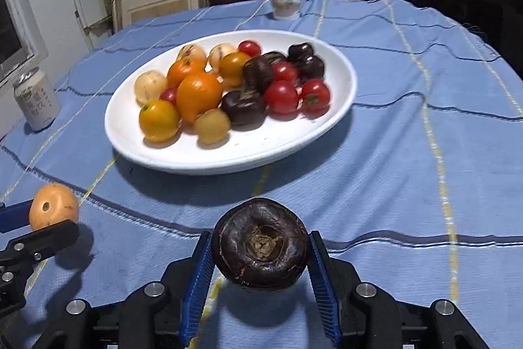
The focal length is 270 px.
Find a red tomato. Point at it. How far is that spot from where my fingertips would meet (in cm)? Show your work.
Where the fingertips would meet: pixel (264, 245), depth ≈ 12.9 cm
Red tomato: pixel (280, 96), depth ≈ 23.4 cm
Ahead = object depth - fingertip depth = 23.4 - 12.9 = 10.5 cm
Right of the fingertips ≈ 1.6 cm
Down from the fingertips ≈ -10.1 cm
Total distance = √(ahead² + right² + down²) = √(10.5² + 1.6² + (-10.1)²) = 14.7 cm
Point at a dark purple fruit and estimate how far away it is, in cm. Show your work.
Position in the image: (258, 242)
Opposite edges: (212, 243), (306, 243)
Size in the image = 306 - 212 = 94 px
Physical size ≈ 4.0 cm
Depth = focal length × physical size / size in the image = 270 × 4.0 / 94 = 11.5 cm
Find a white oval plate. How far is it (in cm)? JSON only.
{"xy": [187, 154], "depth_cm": 22.7}
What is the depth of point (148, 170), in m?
0.231
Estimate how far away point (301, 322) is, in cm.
13.2
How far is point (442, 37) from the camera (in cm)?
37.9
